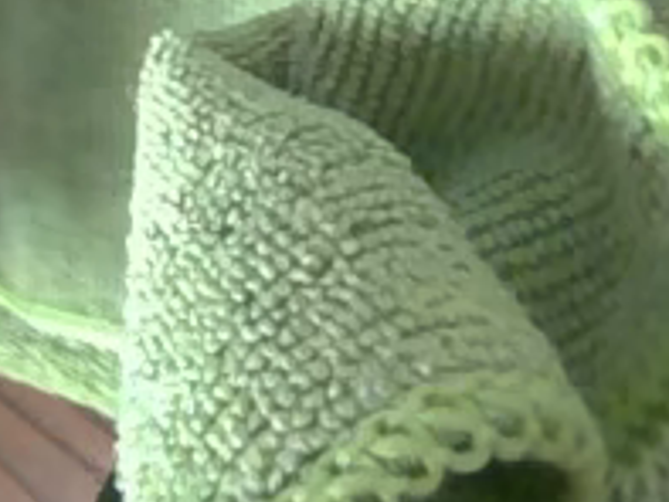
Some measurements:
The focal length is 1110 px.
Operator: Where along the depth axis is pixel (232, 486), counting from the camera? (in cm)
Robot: 7.0 cm
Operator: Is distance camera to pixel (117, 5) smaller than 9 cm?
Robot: no
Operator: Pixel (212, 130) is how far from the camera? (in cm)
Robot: 9.0 cm
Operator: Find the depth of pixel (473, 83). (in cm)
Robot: 9.9 cm
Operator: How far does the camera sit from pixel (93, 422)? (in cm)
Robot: 20.8 cm
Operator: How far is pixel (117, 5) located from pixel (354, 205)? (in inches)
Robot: 4.0 in
